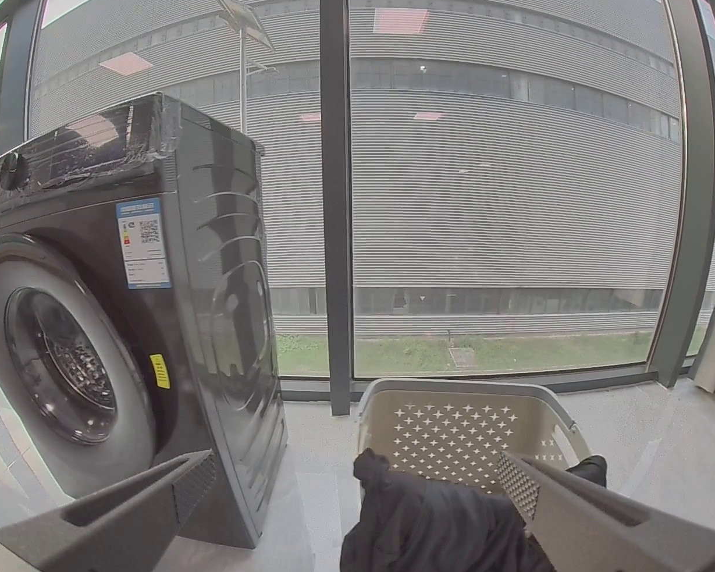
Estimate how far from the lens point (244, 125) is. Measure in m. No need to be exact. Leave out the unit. 0.87
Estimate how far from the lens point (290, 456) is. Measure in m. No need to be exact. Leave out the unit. 0.78
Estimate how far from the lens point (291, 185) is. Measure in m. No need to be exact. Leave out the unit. 0.92
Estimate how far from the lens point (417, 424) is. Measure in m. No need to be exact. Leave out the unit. 0.59
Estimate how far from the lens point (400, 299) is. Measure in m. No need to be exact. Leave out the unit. 1.02
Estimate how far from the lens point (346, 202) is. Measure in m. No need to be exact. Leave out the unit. 0.80
